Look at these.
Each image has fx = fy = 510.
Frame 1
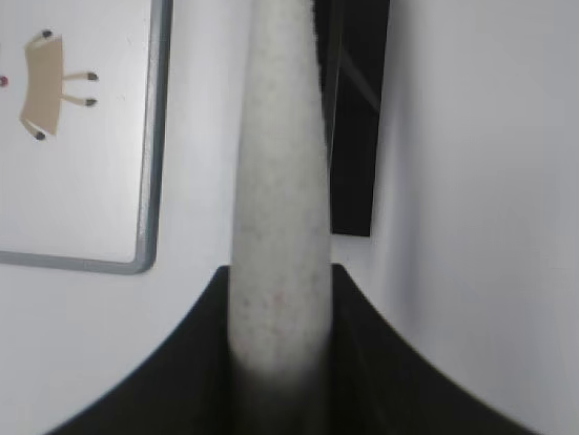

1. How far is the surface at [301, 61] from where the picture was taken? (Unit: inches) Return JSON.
{"result_in": 3.3}
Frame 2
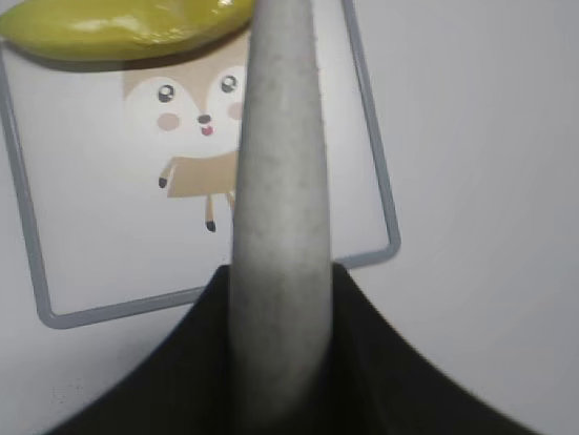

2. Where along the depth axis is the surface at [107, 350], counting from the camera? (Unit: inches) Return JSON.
{"result_in": 12.2}
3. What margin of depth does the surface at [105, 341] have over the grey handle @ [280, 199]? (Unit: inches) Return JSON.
{"result_in": 8.8}
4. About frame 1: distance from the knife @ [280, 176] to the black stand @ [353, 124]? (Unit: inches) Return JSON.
{"result_in": 9.4}
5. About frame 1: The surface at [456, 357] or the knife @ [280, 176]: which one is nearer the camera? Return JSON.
{"result": "knife @ [280, 176]"}
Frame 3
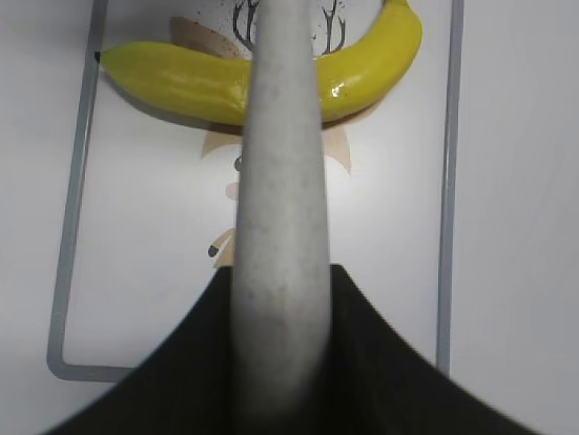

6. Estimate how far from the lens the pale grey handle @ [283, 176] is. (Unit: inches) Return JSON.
{"result_in": 3.4}
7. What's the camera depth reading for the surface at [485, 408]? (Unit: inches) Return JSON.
{"result_in": 2.7}
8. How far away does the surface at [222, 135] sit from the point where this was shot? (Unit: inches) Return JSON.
{"result_in": 11.5}
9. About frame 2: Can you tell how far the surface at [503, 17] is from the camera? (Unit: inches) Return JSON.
{"result_in": 13.2}
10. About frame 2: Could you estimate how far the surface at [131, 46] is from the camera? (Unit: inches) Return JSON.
{"result_in": 11.0}
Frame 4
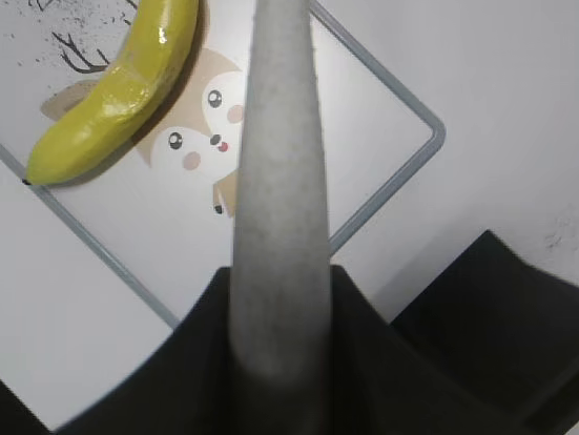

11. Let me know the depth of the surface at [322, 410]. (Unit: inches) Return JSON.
{"result_in": 3.4}
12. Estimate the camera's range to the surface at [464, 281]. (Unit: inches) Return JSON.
{"result_in": 12.2}
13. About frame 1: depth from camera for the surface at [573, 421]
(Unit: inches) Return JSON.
{"result_in": 12.6}
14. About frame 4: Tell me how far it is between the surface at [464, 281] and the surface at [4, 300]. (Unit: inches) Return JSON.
{"result_in": 12.2}
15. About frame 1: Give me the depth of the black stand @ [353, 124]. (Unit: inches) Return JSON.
{"result_in": 12.2}
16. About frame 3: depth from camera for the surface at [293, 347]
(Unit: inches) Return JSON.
{"result_in": 3.3}
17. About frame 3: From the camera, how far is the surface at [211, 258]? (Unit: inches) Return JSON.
{"result_in": 11.3}
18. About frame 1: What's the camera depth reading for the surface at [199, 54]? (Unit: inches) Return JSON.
{"result_in": 12.5}
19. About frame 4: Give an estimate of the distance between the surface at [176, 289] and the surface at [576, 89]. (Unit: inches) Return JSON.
{"result_in": 10.9}
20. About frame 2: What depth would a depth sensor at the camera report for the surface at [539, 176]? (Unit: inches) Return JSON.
{"result_in": 13.4}
